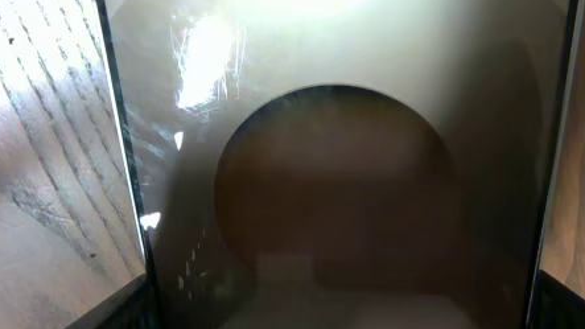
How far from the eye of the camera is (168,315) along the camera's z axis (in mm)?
95

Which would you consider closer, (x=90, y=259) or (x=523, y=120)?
(x=523, y=120)

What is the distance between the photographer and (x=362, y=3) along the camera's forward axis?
0.237 feet

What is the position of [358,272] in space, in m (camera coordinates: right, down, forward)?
(0.014, 0.023, 0.090)

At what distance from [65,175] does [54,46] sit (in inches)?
1.88

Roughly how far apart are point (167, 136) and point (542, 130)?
71 mm

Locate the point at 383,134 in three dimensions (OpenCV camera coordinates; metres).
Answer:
(0.017, -0.006, 0.081)

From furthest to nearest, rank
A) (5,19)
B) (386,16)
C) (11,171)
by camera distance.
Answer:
(11,171)
(5,19)
(386,16)

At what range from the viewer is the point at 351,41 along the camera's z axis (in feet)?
0.246

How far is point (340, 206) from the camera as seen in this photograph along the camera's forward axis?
3.38 inches

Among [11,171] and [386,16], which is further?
[11,171]

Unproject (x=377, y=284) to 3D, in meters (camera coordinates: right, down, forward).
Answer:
(0.018, 0.026, 0.091)

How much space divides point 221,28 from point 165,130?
0.022 meters

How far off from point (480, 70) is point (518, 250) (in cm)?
3.9

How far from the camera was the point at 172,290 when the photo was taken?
9.3cm

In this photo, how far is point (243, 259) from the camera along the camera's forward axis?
91 mm

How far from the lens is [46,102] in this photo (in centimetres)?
15.6

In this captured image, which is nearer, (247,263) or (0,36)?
(247,263)

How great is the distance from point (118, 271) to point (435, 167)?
0.152m

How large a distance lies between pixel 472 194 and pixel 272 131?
0.042m

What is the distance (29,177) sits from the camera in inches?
6.66

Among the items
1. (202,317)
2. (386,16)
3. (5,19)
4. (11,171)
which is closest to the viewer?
(386,16)

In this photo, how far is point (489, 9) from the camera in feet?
0.231
